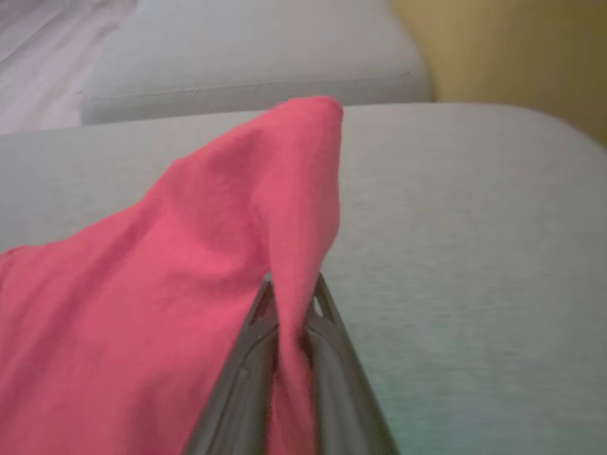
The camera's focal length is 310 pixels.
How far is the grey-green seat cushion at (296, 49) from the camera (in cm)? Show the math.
True span ~ 49.6 cm
Endpoints: (97, 63), (412, 41)
Span in the image = sqrt((412 - 97)**2 + (63 - 41)**2) = 316 px
Depth = focal length * true span / span in the image = 310 * 49.6 / 316 = 48.7 cm
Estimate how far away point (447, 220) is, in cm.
21.6
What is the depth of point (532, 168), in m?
0.256
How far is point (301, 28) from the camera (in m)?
0.479
